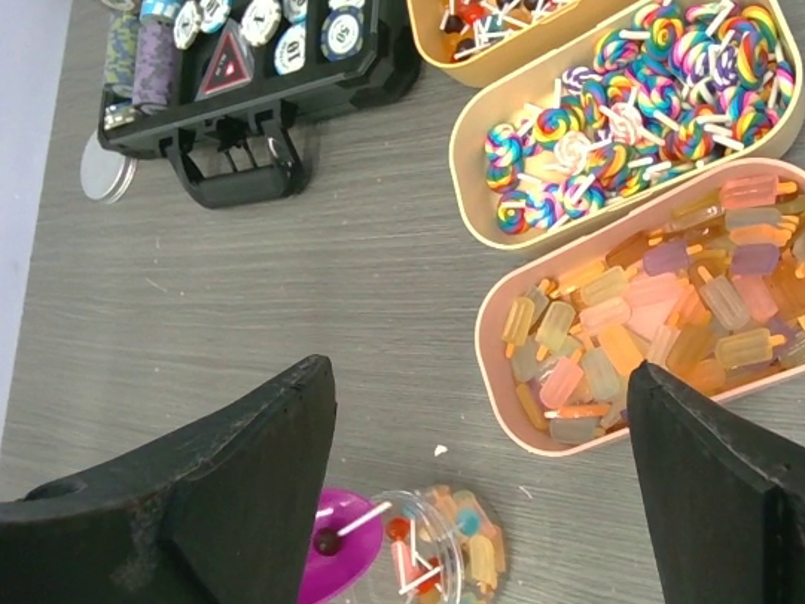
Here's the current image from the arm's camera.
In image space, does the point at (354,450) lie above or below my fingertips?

Below.

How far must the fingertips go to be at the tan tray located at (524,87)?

10.7 inches.

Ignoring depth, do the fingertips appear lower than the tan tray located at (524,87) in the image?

Yes.

